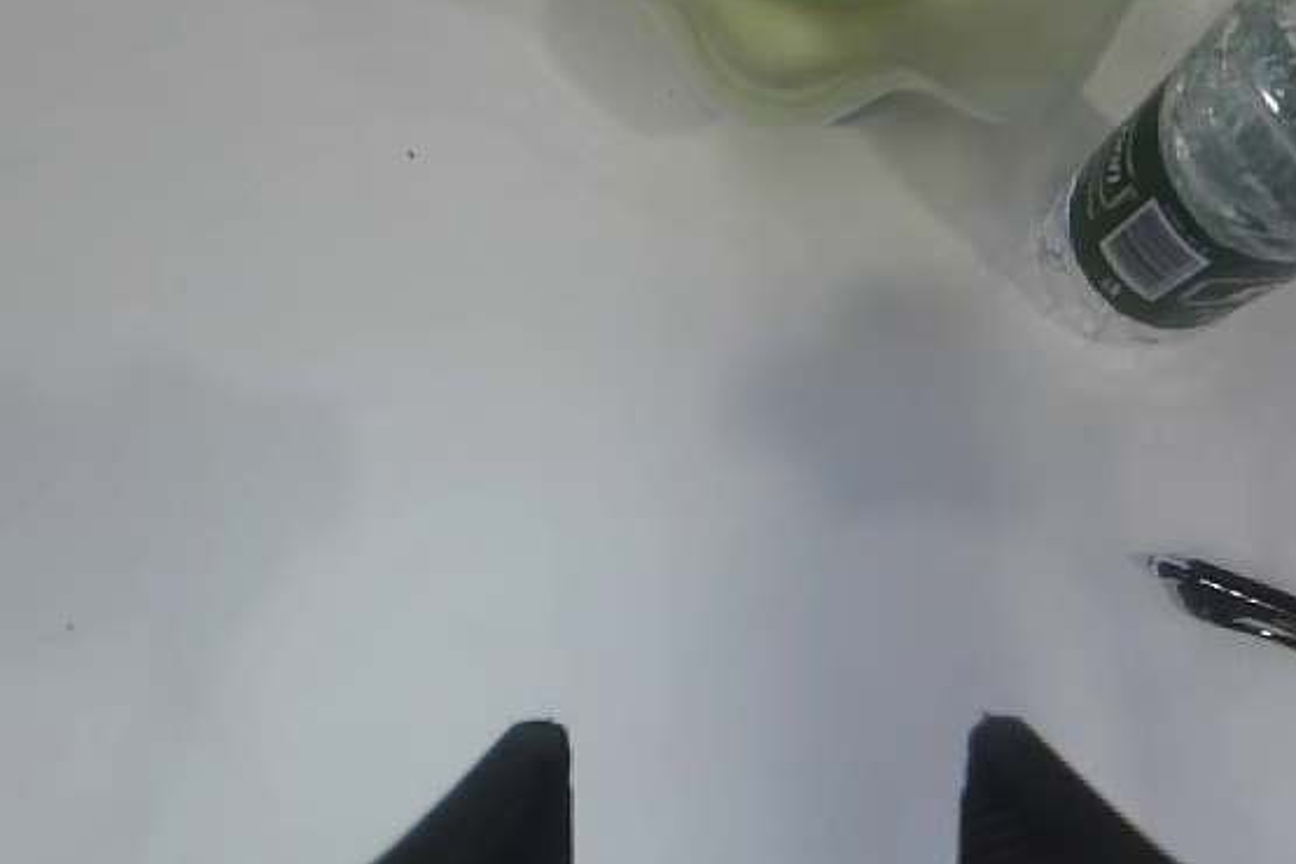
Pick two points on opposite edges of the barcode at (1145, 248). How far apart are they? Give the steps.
Physical size ≈ 2.1 cm
Endpoints: (1124, 224), (1178, 285)
Size in the image = √((1178 - 1124)² + (285 - 224)²) = 81 px
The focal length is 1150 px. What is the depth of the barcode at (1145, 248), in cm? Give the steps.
Distance = focal length × physical size / size in the image = 1150 × 2.1 / 81 = 29.8 cm
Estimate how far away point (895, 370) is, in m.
0.342
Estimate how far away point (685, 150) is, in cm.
34.6
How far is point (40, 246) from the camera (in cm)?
31.8
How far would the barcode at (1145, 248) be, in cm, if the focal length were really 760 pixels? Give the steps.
Distance = focal length × physical size / size in the image = 760 × 2.1 / 81 = 19.7 cm
